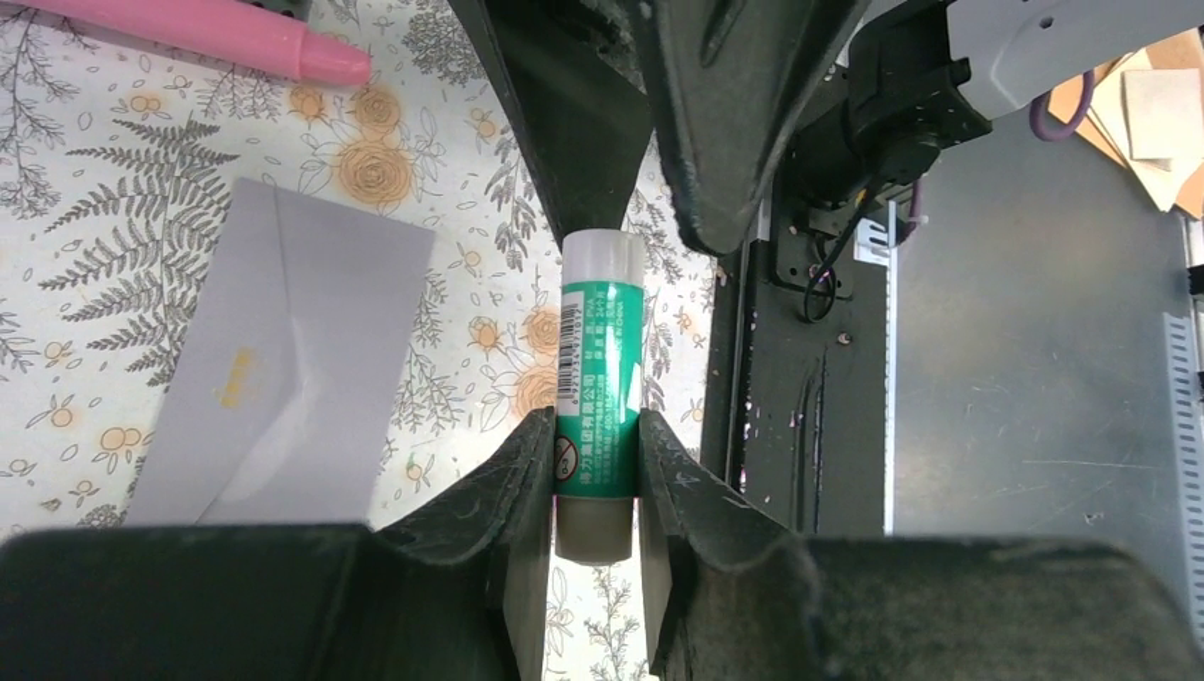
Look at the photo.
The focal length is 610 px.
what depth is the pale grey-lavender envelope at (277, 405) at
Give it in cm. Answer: Roughly 32.7 cm
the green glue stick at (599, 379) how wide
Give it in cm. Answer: Roughly 1.9 cm
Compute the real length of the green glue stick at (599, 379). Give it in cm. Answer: Roughly 7.3 cm
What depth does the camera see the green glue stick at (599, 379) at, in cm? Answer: Roughly 13.3 cm
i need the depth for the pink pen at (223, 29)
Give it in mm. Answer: Roughly 326 mm
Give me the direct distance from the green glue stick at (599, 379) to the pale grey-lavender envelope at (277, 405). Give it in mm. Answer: Roughly 263 mm
